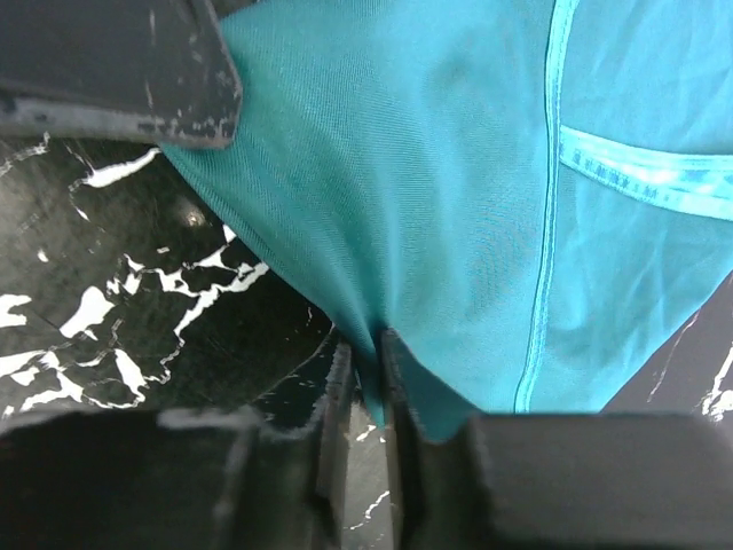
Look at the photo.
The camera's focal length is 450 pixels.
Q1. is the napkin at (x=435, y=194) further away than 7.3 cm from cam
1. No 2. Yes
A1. 2

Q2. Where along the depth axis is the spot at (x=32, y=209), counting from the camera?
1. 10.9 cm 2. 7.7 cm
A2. 1

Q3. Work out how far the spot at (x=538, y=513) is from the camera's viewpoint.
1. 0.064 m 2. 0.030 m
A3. 2

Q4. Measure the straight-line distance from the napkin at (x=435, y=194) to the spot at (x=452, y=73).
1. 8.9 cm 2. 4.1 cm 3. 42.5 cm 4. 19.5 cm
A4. 2

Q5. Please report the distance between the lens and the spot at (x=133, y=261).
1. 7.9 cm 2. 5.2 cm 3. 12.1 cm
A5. 3

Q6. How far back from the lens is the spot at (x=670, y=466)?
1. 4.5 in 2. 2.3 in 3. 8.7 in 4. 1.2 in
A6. 4

